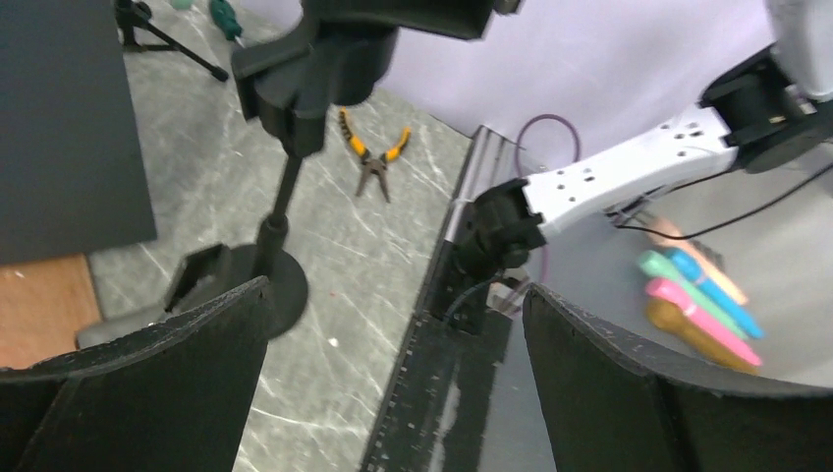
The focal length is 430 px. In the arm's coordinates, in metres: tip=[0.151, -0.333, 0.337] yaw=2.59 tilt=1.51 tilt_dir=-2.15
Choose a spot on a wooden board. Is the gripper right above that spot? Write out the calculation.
Wooden board: pixel (47, 295)
Going straight down, the gripper lands at: (278, 441)
Gap right in the image ≈ -0.219 m
Gap up in the image ≈ 0.096 m
Image right, in the arm's axes = (cos(yaw), sin(yaw)) = (cos(2.59), sin(2.59)) = (-0.852, 0.524)
Image up, in the arm's axes = (-sin(yaw), cos(yaw)) = (-0.524, -0.852)
Move = gap right · image right + gap up · image up = -0.219 · (-0.852, 0.524) + 0.096 · (-0.524, -0.852) = (0.136, -0.197) m
Goal = tip + move = (0.151, -0.333) + (0.136, -0.197) = (0.287, -0.530) m
Length of the move = √(0.136² + (-0.197)²) = 0.239 m
Lined up (within 0.02 m)? 0.239 ≥ 0.02, so no
